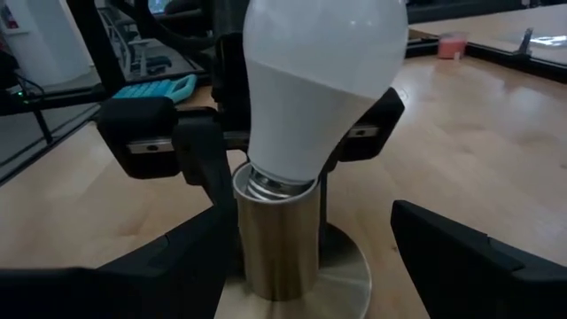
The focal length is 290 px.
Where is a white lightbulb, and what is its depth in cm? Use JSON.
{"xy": [325, 44], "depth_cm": 8.7}
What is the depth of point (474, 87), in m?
0.415
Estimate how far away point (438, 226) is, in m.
0.081
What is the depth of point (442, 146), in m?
0.286
